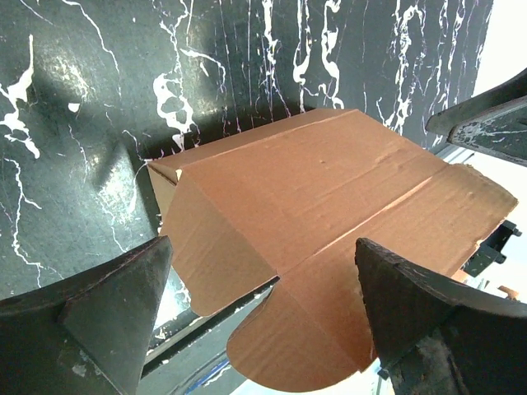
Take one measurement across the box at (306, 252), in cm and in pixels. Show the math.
Actual size ≈ 21.6 cm
Edge pixels: (189, 290), (504, 189)
Size in pixels = √((504 − 189)² + (290 − 189)²) = 331 px
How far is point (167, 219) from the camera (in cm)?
20.6
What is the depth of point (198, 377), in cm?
34.2
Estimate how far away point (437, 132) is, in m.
0.279
